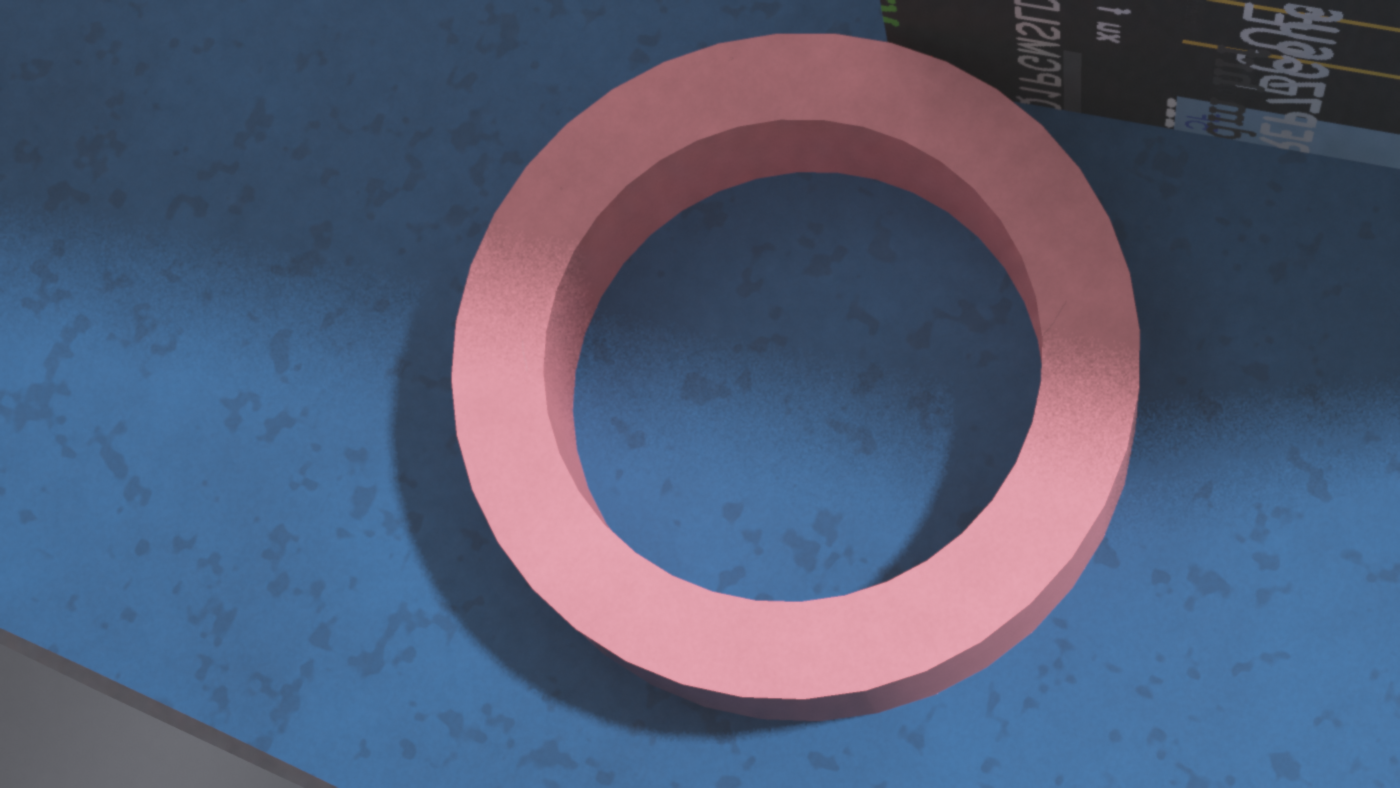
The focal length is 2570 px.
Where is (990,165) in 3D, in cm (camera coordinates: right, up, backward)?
(4.4, 3.5, -39.3)

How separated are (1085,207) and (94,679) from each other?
0.554 feet

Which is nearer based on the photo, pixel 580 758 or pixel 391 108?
pixel 580 758

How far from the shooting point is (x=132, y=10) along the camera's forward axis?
448mm

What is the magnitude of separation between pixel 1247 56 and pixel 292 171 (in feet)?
0.526

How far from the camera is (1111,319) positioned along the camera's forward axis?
15.12 inches

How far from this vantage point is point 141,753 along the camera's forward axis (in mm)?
257

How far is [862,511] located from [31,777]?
178mm

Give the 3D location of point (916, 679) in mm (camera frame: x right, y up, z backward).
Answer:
(32, -42, -379)

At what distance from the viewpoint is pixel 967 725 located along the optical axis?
39.6 cm

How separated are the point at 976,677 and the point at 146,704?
147 millimetres

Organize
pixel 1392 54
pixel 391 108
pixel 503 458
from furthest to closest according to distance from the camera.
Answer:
pixel 391 108, pixel 503 458, pixel 1392 54

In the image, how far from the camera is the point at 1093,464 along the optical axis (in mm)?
379

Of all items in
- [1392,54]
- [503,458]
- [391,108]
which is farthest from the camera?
[391,108]

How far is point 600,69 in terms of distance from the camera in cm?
43.2

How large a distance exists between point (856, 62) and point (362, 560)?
4.42 inches

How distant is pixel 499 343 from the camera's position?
397mm

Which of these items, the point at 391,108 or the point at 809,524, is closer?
the point at 809,524

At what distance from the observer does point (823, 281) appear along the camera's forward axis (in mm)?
417

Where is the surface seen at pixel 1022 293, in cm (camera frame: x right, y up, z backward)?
(5.1, 1.6, -40.9)

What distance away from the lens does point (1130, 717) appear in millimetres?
392

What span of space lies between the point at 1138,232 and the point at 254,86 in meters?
0.152
